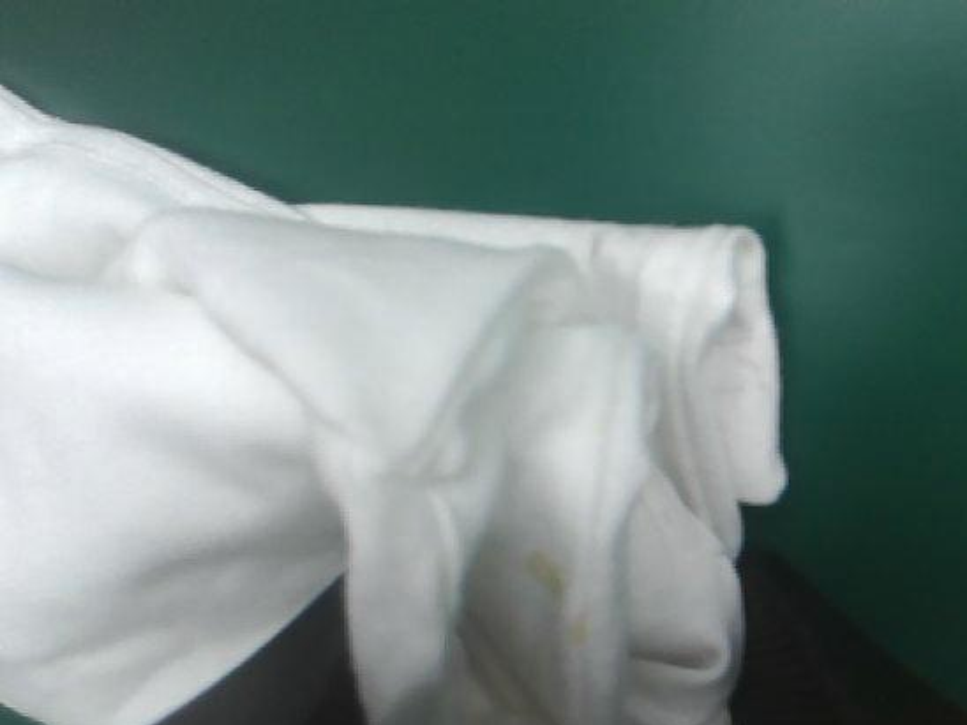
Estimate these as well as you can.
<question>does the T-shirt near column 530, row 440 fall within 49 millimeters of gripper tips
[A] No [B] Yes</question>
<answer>[B]</answer>
